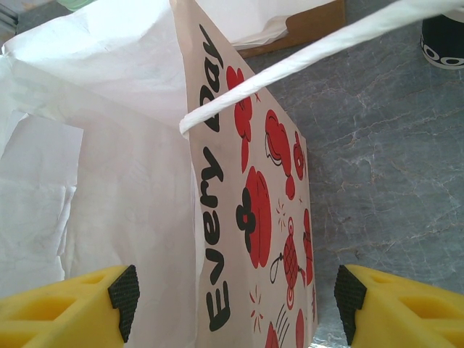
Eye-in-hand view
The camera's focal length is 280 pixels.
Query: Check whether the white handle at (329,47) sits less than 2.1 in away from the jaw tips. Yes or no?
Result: no
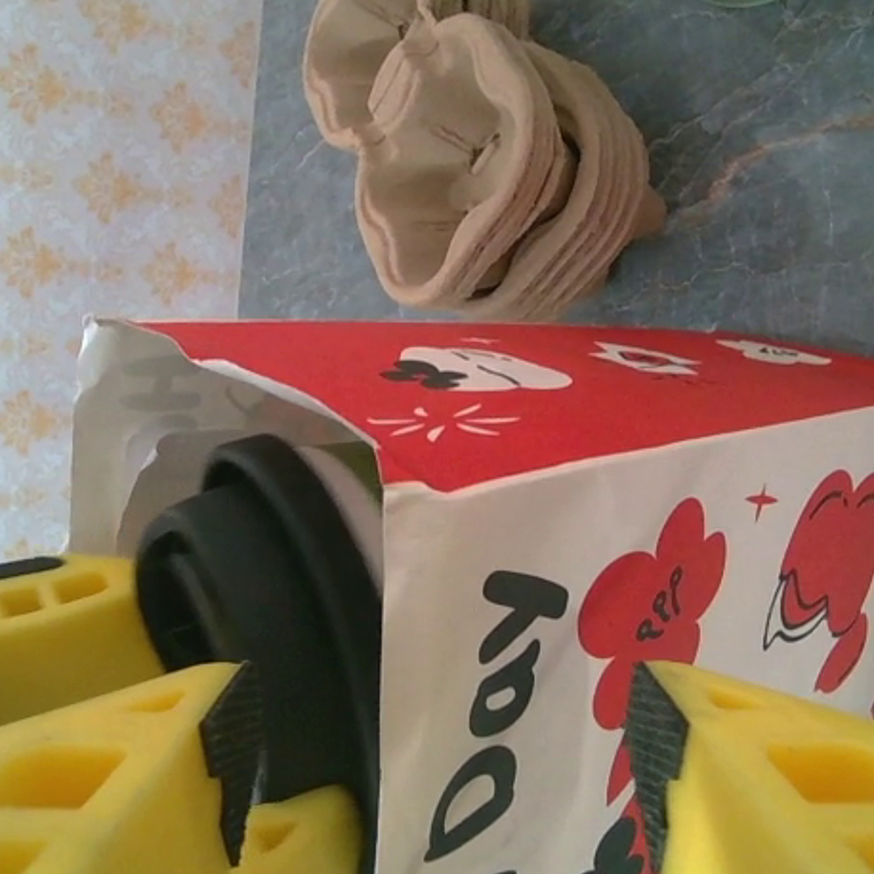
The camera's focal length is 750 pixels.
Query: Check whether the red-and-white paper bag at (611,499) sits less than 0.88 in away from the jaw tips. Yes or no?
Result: no
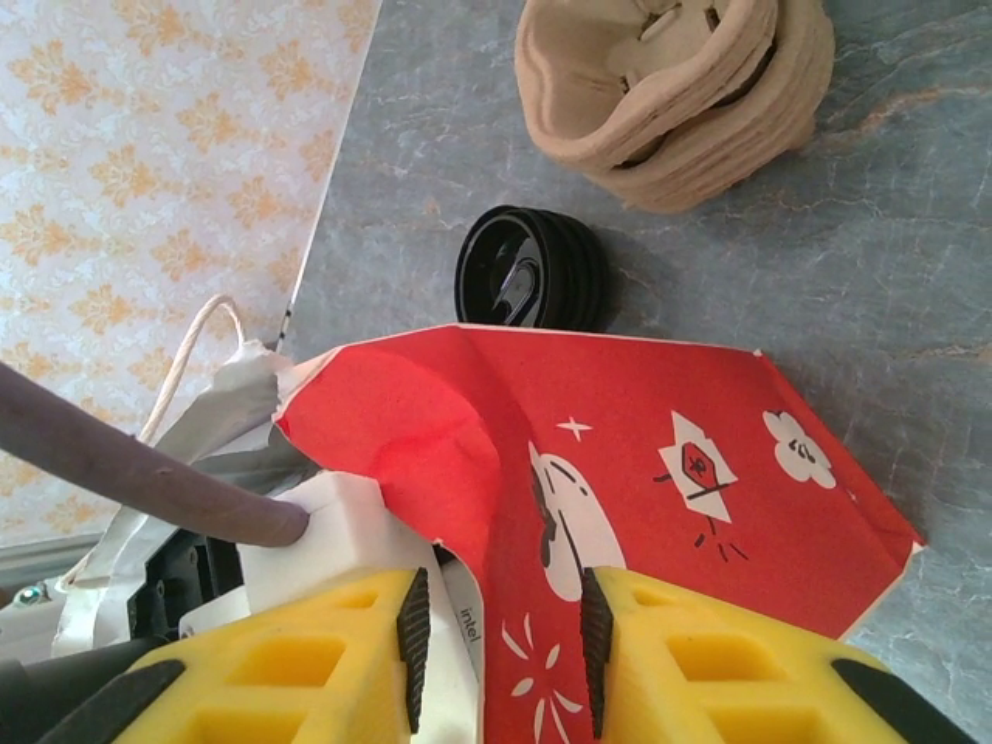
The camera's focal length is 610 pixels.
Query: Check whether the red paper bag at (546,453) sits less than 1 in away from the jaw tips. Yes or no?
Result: no
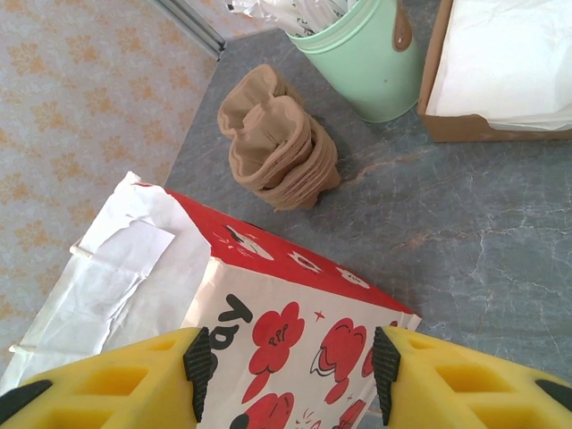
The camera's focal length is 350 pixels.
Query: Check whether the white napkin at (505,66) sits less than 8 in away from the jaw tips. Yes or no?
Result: no
